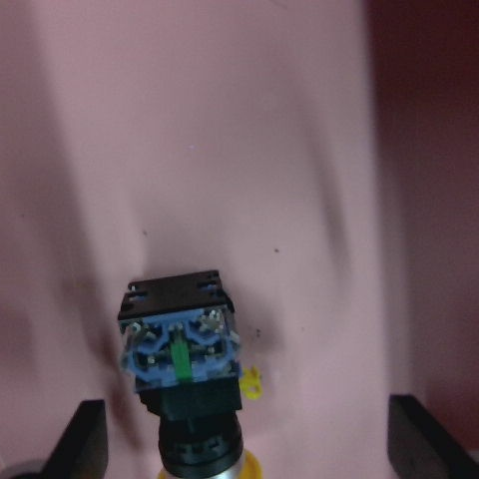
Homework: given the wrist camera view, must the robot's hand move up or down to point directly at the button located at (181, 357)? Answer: up
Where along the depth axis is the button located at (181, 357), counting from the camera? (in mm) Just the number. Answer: 139
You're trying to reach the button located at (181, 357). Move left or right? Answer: left
